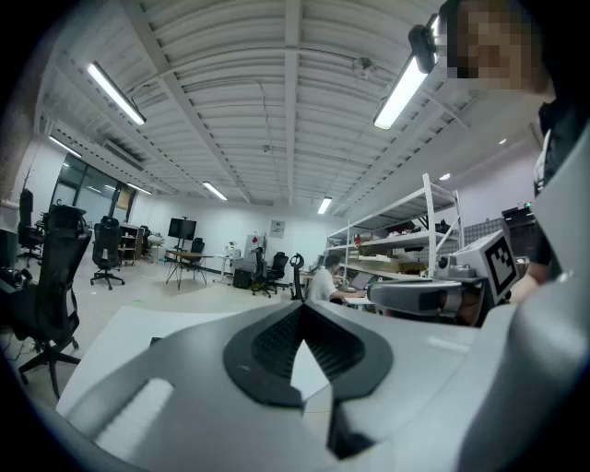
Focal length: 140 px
Query: Is the gap between the camera and the surface at <355, 195> smaller than 8 m?
Result: yes
Query: What's the distance to the surface at <398, 177> from the camera position? Use a full sentence.
Result: From where the picture was taken, the surface at <398, 177> is about 2.14 m away.
Query: Tell me: the surface at <263, 250> or the surface at <424, 194>, which is nearer the camera? Use a full sentence.
Result: In the comparison between the surface at <263, 250> and the surface at <424, 194>, the closer to the camera is the surface at <424, 194>.
Query: Given the surface at <184, 185> and the surface at <187, 275>, return the one closer to the camera. Use a full sentence.
Result: Checking the surface at <184, 185> against the surface at <187, 275>, the one with less depth is the surface at <187, 275>.
Query: From the surface at <200, 305>, how far is the surface at <355, 195>? Use a full sentence.
Result: Between the surface at <200, 305> and the surface at <355, 195>, the distance is 4.22 m.
Query: Roughly how far is the surface at <424, 194> from the surface at <187, 275> in the actual scene? Use a full sentence.
Result: Going straight from the surface at <424, 194> to the surface at <187, 275> covers 5.03 m.
